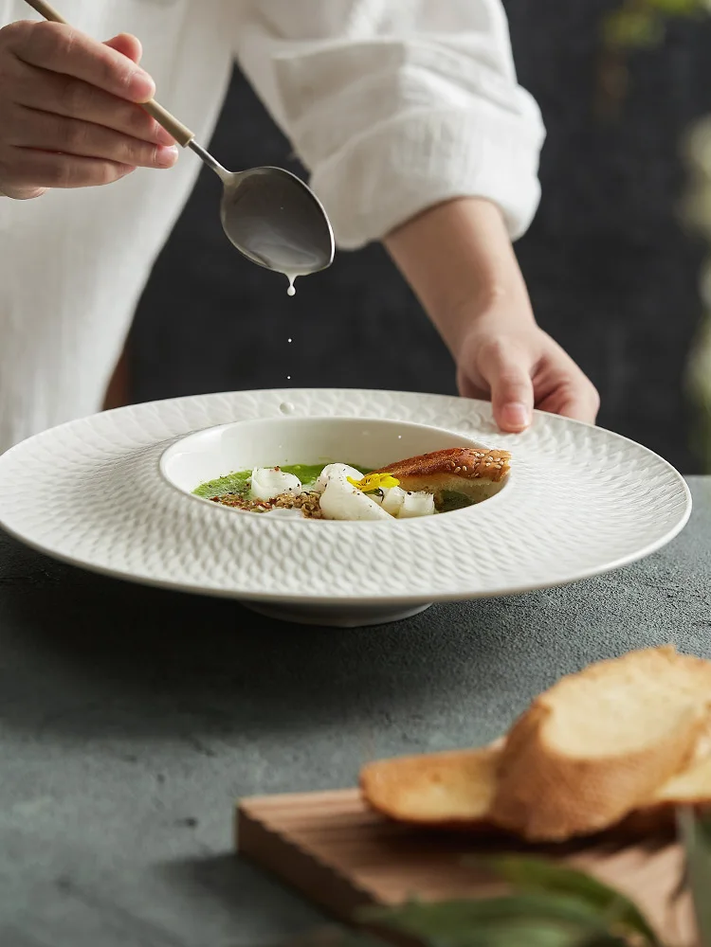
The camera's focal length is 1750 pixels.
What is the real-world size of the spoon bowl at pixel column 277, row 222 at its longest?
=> 2.5 inches.
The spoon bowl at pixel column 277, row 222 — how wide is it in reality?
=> 1.7 inches.
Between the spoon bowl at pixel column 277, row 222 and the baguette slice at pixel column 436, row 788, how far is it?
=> 14.3 inches.
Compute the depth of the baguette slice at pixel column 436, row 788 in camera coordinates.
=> 21.0 inches.
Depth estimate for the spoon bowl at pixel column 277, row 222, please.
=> 32.3 inches.
